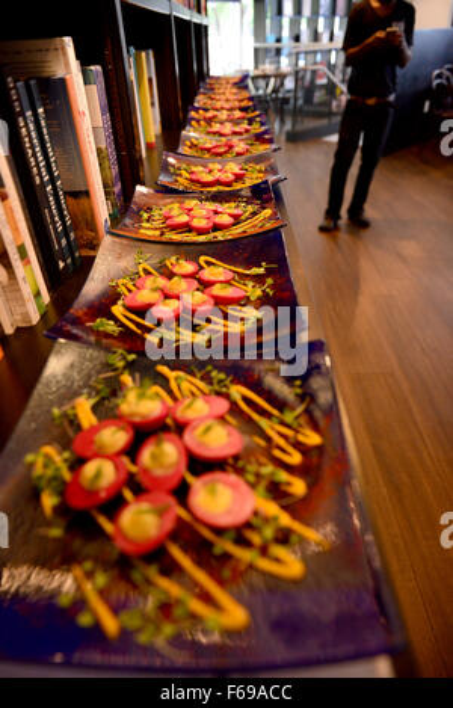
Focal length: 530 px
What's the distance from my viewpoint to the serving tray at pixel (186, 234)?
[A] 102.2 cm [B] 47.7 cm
[A] 102.2 cm
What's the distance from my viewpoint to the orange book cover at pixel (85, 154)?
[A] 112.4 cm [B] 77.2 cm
[B] 77.2 cm
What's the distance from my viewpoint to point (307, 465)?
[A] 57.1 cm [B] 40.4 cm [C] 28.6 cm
[A] 57.1 cm
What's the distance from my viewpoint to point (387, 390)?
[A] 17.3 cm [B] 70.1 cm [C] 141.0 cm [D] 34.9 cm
[C] 141.0 cm
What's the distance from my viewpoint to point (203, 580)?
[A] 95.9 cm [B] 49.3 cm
[B] 49.3 cm
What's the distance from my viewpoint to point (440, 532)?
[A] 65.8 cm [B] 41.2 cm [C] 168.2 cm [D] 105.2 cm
[D] 105.2 cm
